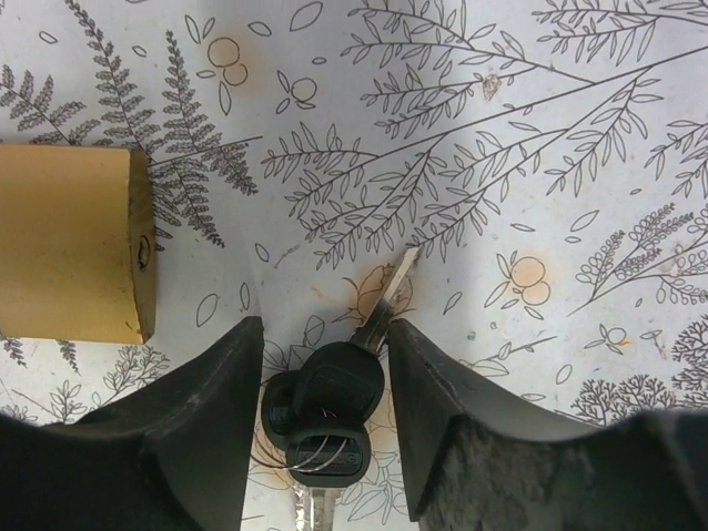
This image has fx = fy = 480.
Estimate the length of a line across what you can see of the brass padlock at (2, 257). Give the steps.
Actual size ≈ 5.5 cm
Edges: (0, 332), (7, 145)
Size in pixels = √((7 − 0)² + (332 − 145)²) = 187 px
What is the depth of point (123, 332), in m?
0.139
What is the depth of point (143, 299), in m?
0.140
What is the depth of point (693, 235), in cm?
14.2
